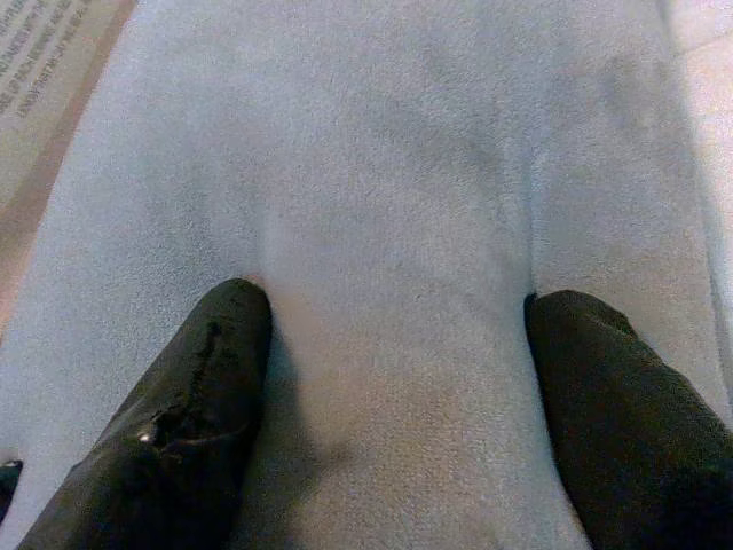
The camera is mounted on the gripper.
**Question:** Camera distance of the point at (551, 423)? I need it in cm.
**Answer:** 8 cm

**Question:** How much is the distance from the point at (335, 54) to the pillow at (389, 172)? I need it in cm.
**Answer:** 3 cm

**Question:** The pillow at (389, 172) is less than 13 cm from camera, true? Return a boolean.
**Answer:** True

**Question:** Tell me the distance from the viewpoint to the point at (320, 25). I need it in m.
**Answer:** 0.11 m

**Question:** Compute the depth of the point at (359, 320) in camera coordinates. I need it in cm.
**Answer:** 9 cm

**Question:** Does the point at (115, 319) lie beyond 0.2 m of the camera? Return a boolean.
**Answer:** False

